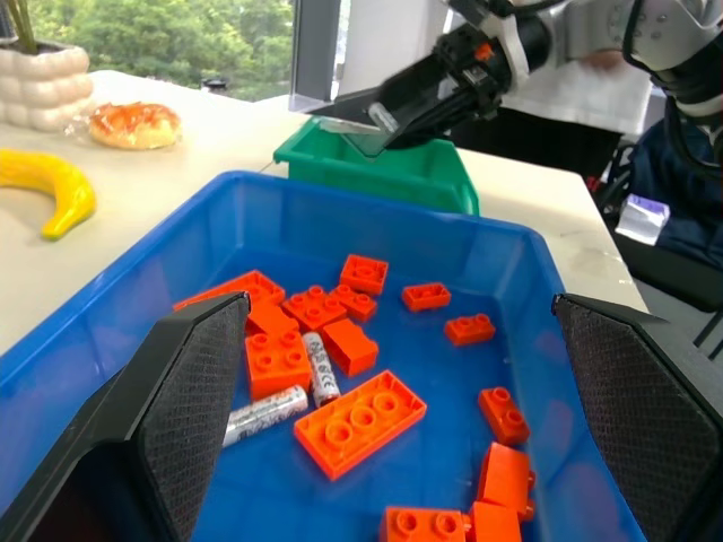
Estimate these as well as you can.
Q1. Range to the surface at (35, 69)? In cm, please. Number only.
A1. 45.2

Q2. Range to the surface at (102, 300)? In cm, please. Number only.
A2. 19.5

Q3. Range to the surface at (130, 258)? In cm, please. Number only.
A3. 21.5

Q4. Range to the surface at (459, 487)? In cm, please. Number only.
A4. 20.3

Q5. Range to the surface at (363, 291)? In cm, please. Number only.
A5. 31.0

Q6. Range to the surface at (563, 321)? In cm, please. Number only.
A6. 9.8

